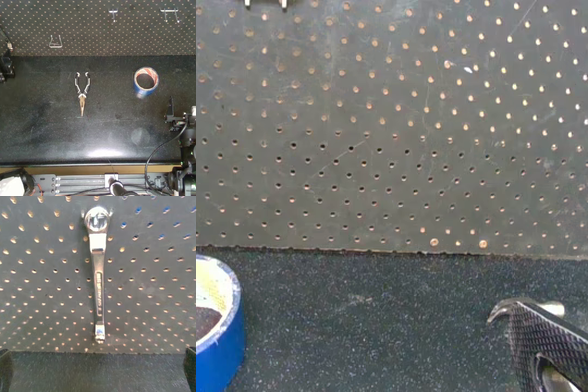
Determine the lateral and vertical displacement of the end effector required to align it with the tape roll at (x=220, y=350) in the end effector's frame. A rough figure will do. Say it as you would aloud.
Seventy-eight millimetres to the left, then one hundred eight millimetres down.

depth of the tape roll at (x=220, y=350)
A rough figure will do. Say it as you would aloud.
Two hundred fourteen millimetres.

